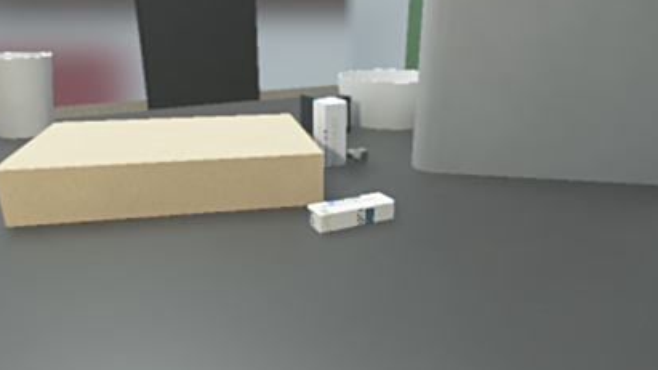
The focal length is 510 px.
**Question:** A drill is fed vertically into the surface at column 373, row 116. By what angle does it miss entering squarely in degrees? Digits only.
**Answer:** 82

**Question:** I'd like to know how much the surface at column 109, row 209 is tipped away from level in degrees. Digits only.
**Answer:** 90

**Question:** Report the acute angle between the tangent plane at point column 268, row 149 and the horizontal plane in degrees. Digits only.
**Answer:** 2

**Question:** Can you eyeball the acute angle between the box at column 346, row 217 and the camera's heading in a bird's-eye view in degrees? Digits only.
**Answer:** 62

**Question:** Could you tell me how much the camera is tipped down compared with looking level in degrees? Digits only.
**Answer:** 18

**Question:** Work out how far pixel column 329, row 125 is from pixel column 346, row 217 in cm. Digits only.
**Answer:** 13.9

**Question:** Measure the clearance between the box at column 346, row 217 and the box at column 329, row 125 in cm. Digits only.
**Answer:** 10.9

